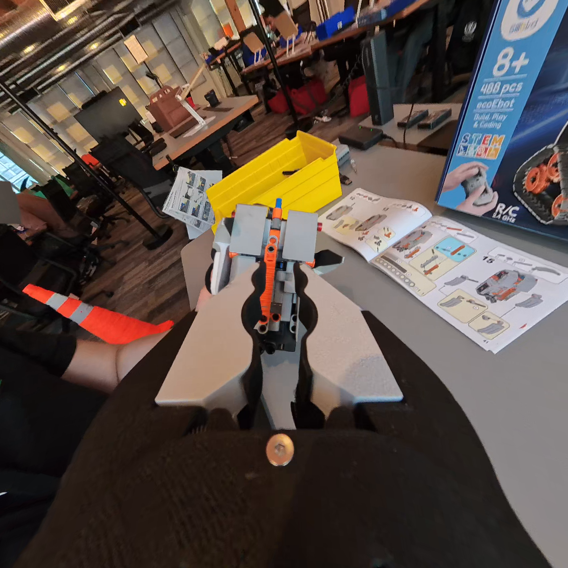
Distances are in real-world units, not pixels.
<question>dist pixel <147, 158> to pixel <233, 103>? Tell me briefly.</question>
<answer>approx 0.70m</answer>
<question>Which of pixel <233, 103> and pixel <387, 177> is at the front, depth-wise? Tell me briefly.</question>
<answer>Pixel <387, 177>, it seems.</answer>
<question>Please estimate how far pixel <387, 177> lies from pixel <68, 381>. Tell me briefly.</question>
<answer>It comes to 0.63m.</answer>
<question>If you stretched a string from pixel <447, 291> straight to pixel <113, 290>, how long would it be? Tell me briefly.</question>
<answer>It comes to 2.99m.</answer>
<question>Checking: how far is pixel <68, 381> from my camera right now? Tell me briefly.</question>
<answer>0.32m.</answer>
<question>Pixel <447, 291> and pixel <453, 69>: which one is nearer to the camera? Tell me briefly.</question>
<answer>It looks like pixel <447, 291> is nearer.</answer>
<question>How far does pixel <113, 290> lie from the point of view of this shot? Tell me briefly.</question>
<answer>About 2.51m from the camera.</answer>
